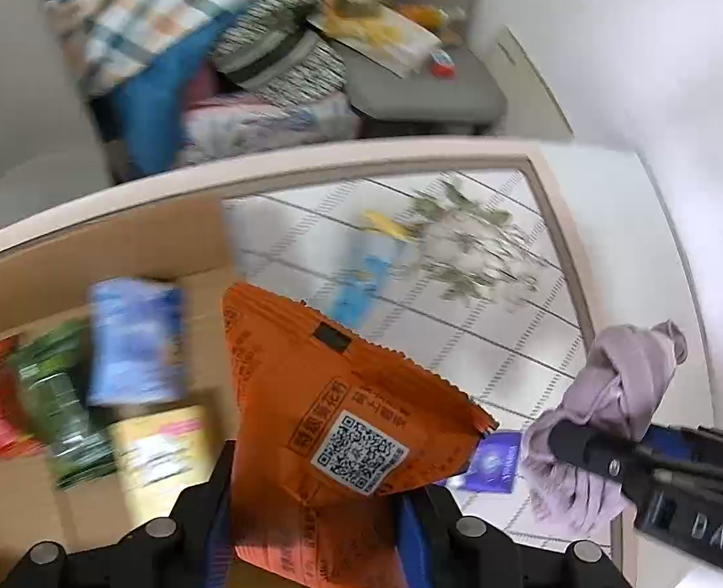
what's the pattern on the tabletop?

It's white with a grid of dark lines.

How far does the camera sit from the green pack at <61, 404>? Round it.

~9 inches

Any idea how far the small purple packet at <493, 463> is from the orange snack bag at <343, 430>? Round it.

~12 inches

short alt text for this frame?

Gripper holding up a snack bag

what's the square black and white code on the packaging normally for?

scanning with a phone

